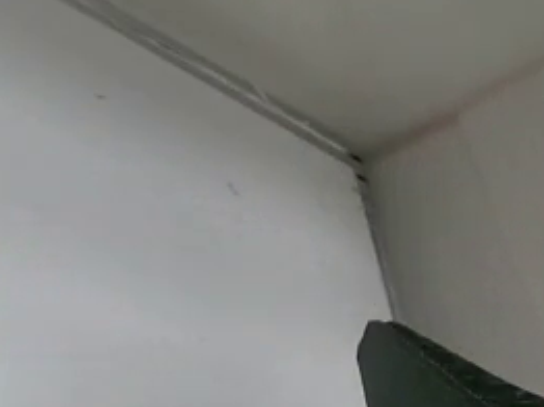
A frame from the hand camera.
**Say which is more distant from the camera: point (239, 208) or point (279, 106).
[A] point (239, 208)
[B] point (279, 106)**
B

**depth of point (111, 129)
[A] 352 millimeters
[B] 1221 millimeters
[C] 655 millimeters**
C

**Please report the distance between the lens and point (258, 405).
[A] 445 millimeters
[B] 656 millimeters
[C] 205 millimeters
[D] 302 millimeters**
B

